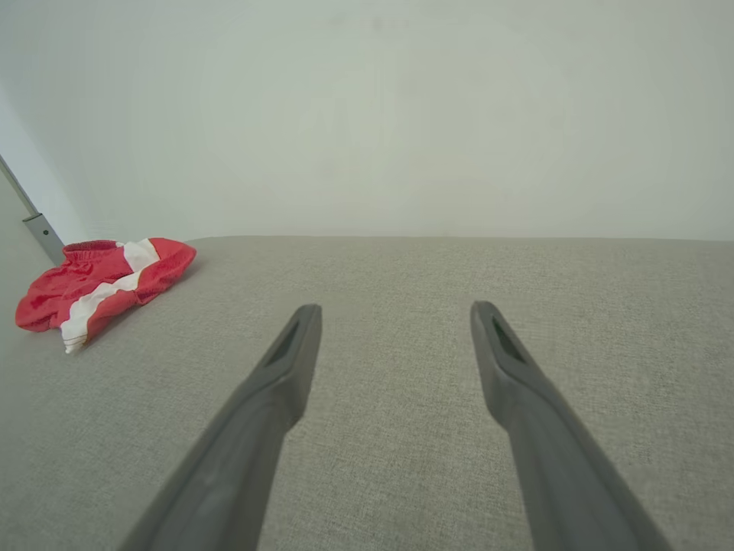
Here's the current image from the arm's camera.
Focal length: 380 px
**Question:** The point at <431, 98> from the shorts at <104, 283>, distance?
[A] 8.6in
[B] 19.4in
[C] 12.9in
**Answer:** [B]

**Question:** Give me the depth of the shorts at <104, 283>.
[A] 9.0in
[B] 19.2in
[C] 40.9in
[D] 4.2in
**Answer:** [B]

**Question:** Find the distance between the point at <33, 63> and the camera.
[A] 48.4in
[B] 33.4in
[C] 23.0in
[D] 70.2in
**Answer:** [B]

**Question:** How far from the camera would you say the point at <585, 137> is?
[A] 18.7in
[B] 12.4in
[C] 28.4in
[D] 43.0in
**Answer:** [A]

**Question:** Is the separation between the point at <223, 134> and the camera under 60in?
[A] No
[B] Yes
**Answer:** [B]

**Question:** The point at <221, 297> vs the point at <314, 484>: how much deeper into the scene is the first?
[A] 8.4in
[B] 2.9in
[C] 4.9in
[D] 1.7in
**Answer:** [A]

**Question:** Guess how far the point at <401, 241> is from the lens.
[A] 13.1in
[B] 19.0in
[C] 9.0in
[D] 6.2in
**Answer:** [B]

